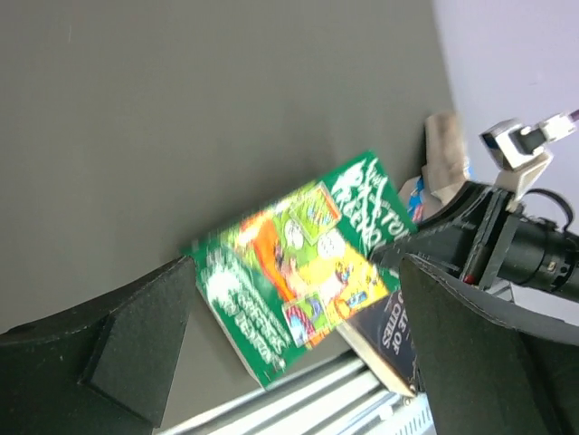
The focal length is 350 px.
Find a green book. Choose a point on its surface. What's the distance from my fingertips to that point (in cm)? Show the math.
Where the fingertips would meet: pixel (296, 263), depth ~ 14.9 cm
Green book: pixel (286, 274), depth ~ 30.6 cm
Forward = object depth - fingertip depth = 30.6 - 14.9 = 15.7 cm
Right of the fingertips ~ -0.8 cm
Down from the fingertips ~ 2.9 cm
Straight-line distance = sqrt(forward**2 + right**2 + down**2) = sqrt(15.7**2 + (-0.8)**2 + 2.9**2) = 16.0 cm
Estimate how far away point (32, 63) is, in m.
0.250
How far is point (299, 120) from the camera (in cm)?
41.6
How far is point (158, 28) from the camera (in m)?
0.319
